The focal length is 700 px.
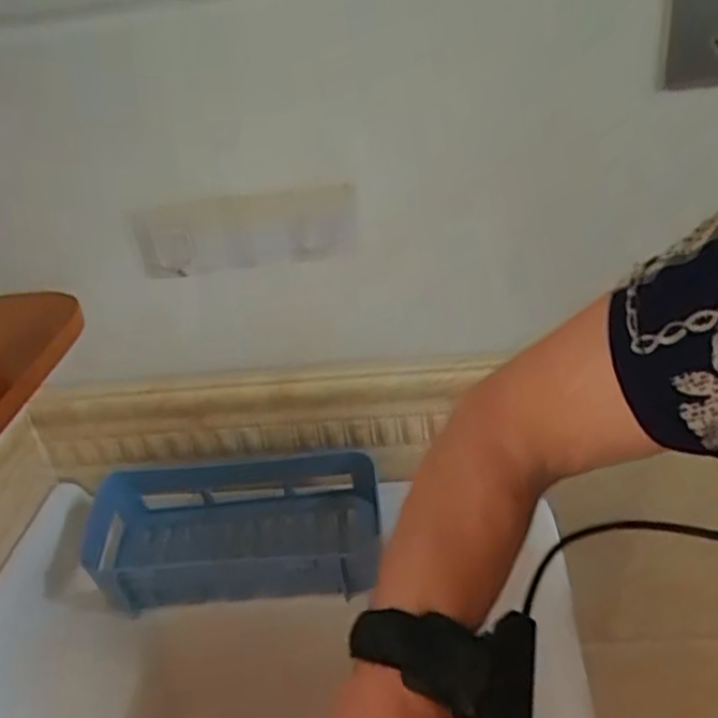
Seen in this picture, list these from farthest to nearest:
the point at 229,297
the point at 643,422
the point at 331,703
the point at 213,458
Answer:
the point at 213,458 → the point at 229,297 → the point at 331,703 → the point at 643,422

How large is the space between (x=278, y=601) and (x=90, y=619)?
0.17 metres

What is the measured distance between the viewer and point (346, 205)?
567 mm

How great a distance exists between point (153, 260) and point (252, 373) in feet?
0.46

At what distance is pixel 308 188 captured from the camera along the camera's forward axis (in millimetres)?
528

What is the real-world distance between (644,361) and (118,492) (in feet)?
1.75

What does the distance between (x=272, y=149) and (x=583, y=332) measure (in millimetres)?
266

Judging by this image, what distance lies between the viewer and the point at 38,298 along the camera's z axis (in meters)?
0.59

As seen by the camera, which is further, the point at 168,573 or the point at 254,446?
the point at 254,446

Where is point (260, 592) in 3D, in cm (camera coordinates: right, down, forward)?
(-8.6, 20.5, 62.1)

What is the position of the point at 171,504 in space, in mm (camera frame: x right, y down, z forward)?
(-192, 149, 722)

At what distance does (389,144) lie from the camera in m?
0.52

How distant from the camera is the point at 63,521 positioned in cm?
72.7

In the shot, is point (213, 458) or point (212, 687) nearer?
point (212, 687)

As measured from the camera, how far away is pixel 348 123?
464 mm

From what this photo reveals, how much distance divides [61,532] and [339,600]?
0.31 meters

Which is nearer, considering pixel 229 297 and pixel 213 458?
pixel 229 297

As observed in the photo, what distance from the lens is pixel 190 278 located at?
63.4 centimetres

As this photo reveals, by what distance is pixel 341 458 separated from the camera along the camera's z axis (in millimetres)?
673

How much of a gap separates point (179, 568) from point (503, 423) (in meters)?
0.36

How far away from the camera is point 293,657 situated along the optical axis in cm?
59.7

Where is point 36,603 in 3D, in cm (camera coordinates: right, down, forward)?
(-29.6, 22.5, 64.8)

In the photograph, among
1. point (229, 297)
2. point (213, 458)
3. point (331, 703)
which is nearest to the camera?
point (331, 703)
